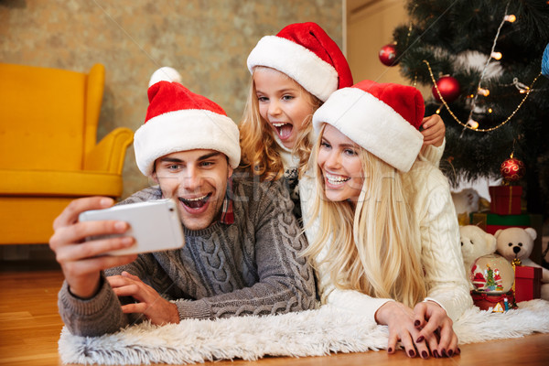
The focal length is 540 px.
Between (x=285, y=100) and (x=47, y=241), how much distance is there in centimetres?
133

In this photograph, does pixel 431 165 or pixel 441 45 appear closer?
pixel 431 165

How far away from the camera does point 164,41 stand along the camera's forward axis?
3.32 metres

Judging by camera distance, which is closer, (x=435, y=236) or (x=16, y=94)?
(x=435, y=236)

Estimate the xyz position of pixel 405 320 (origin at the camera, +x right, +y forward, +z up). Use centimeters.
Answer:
(25, 104, -26)

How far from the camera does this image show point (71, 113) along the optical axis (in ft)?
9.44

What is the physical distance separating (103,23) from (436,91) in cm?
203

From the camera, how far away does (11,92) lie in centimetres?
275

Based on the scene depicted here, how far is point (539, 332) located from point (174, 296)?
2.80 feet

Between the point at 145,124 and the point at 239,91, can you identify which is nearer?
the point at 145,124

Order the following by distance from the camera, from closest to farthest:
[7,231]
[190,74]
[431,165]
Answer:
[431,165]
[7,231]
[190,74]

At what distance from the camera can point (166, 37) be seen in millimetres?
3332

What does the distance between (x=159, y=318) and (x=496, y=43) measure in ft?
5.91

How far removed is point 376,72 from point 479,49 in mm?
475

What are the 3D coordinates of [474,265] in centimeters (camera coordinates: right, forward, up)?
(54, 146, -22)

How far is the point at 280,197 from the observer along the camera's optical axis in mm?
1380

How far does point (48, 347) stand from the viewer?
1118mm

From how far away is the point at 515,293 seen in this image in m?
1.58

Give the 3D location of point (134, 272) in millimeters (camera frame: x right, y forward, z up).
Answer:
(-311, 1206, -199)

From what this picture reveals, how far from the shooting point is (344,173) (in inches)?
49.8

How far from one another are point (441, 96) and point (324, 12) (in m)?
1.98

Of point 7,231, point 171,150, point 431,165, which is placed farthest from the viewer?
point 7,231

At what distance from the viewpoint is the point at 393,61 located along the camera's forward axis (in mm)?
2211
